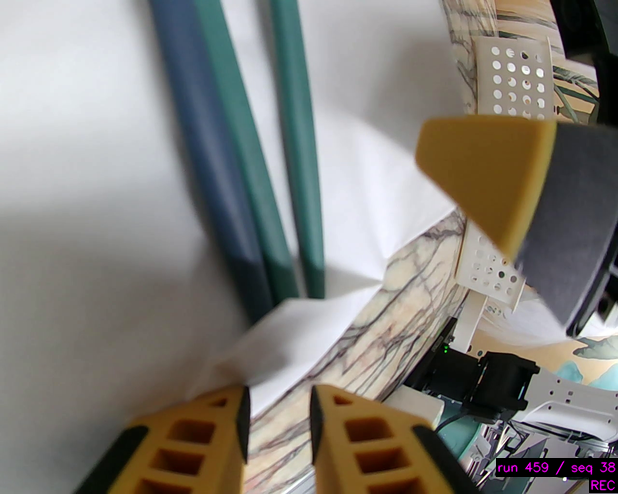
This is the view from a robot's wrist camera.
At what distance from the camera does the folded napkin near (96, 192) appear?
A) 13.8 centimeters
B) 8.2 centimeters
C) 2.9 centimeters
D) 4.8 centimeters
D
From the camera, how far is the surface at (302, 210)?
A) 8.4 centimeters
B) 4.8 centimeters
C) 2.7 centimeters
A
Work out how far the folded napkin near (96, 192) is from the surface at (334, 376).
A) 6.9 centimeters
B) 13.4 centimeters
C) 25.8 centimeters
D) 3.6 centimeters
B
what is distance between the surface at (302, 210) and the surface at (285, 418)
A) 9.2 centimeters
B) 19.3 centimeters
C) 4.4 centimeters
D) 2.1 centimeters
A
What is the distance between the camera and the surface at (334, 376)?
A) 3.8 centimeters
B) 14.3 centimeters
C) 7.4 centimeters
B
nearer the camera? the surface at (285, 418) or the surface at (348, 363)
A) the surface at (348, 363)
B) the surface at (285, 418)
B
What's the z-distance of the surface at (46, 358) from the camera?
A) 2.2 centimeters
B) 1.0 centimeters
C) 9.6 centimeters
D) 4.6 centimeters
D
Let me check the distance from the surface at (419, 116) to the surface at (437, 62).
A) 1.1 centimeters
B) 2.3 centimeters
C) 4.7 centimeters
C
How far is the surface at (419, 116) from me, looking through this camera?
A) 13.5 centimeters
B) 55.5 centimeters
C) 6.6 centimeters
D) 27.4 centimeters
A
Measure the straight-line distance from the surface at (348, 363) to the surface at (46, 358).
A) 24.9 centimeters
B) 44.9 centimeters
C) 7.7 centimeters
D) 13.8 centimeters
D
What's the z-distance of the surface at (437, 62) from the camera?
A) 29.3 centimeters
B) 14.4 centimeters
B
